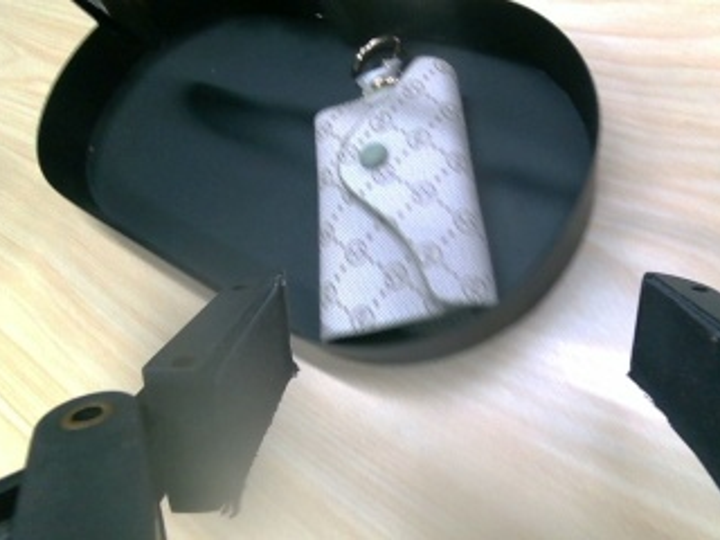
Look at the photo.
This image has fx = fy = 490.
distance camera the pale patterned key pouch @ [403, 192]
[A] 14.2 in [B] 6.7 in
B
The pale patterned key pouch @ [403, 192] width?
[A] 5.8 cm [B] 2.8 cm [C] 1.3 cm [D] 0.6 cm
A
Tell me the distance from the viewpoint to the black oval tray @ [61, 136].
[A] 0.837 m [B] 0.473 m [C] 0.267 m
C
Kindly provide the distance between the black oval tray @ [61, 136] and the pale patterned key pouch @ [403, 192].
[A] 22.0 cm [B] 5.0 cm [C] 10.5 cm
A
